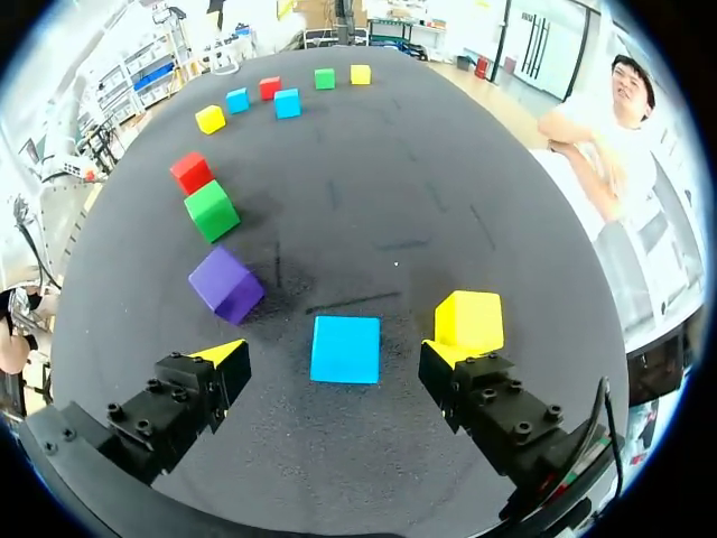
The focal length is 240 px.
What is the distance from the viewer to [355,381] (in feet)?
0.313

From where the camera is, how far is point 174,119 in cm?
30.7

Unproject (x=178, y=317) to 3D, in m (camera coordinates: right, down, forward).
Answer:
(-0.115, 0.040, 0.134)

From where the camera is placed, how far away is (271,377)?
11.8cm

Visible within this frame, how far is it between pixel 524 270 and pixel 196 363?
214 millimetres

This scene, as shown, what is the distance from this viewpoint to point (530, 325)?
12.7 centimetres

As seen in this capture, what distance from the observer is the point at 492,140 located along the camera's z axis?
0.783 ft

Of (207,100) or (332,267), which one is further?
(207,100)

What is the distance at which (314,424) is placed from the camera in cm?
10.5

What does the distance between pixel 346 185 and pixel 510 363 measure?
0.554ft

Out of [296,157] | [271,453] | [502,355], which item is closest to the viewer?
[271,453]

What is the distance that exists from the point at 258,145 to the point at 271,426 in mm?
255

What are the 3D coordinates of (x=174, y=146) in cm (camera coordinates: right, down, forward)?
(-24.4, -16.6, 24.9)

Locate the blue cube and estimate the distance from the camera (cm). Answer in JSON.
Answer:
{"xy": [344, 350], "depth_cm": 10.2}

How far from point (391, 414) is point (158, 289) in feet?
0.608

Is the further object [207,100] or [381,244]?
[207,100]

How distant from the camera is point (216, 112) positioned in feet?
0.772

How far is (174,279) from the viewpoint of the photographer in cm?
14.8
